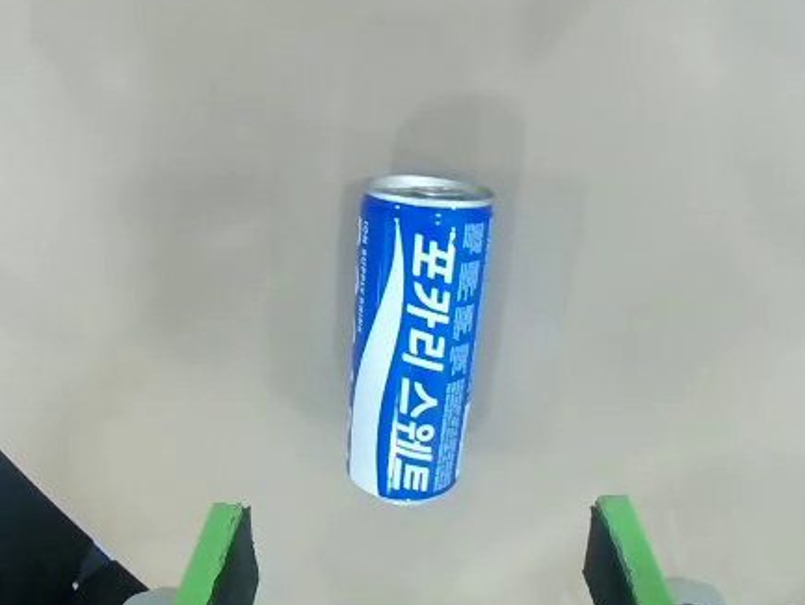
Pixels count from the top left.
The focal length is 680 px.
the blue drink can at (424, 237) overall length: 13.7 cm
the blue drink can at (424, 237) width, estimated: 4.8 cm
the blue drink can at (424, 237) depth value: 24.0 cm
